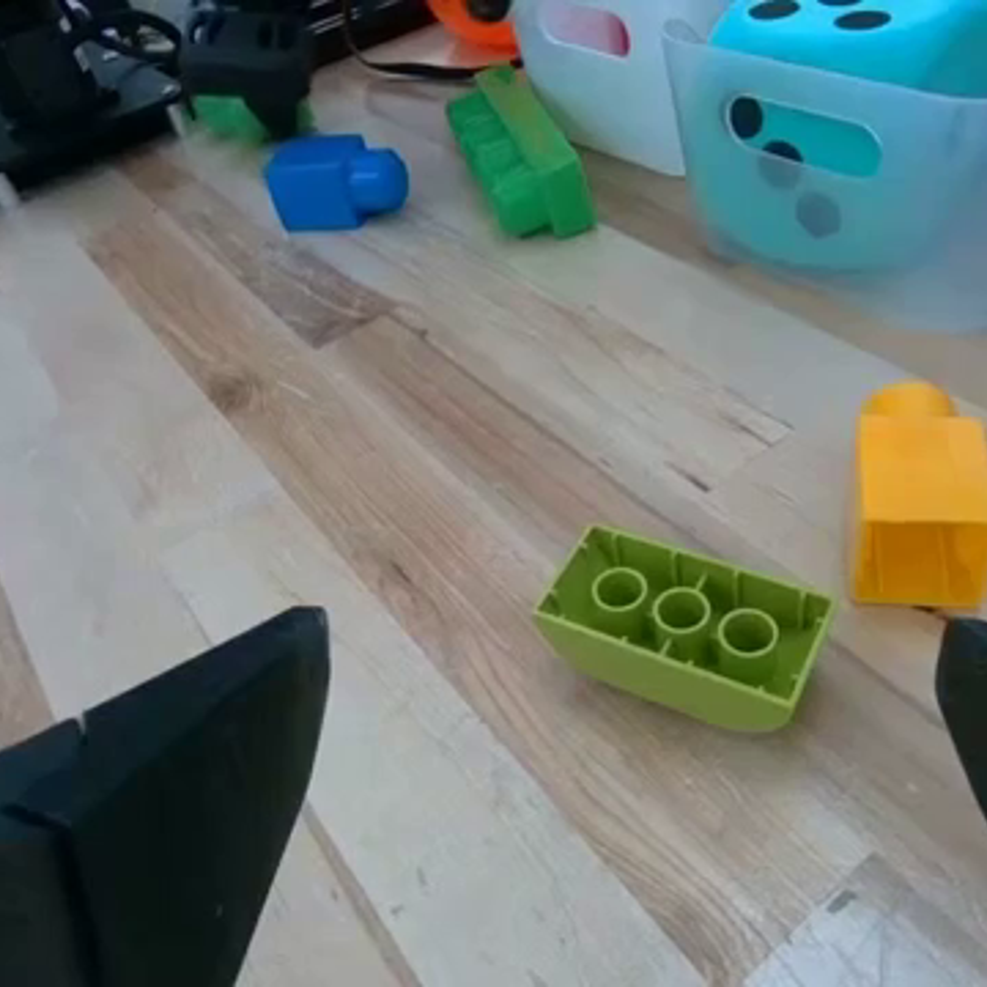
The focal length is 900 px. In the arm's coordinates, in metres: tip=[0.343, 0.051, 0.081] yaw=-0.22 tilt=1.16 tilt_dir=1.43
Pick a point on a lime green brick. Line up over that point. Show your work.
Lime green brick: at (684, 629)
Going straight down, the gripper lands at: (698, 943)
Error right in the image ≈ 0.005 m
Error up in the image ≈ 0.060 m
Image right, in the arm's axes = (cos(yaw), sin(yaw)) = (cos(-0.22), sin(-0.22)) = (0.976, -0.218)
Image up, in the arm's axes = (-sin(yaw), cos(yaw)) = (0.218, 0.976)
Move = error right · image right + error up · image up = 0.005 · (0.976, -0.218) + 0.060 · (0.218, 0.976) = (0.018, 0.057) m
Target = tip + move = (0.343, 0.051) + (0.018, 0.057) = (0.361, 0.108) m
Length of the move = √(0.018² + 0.057²) = 0.060 m
Already lined up (within 0.02 m)? 0.060 ≥ 0.02, so no
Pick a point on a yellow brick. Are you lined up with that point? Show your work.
Yellow brick: at (925, 494)
Going straight down, the gripper lands at: (698, 943)
Error right in the image ≈ 0.065 m
Error up in the image ≈ 0.085 m
Image right, in the arm's axes = (cos(yaw), sin(yaw)) = (cos(-0.22), sin(-0.22)) = (0.976, -0.218)
Image up, in the arm's axes = (-sin(yaw), cos(yaw)) = (0.218, 0.976)
Move = error right · image right + error up · image up = 0.065 · (0.976, -0.218) + 0.085 · (0.218, 0.976) = (0.082, 0.069) m
Target = tip + move = (0.343, 0.051) + (0.082, 0.069) = (0.425, 0.120) m
Length of the move = √(0.082² + 0.069²) = 0.107 m
Lined up (within 0.02 m)? 0.107 ≥ 0.02, so no
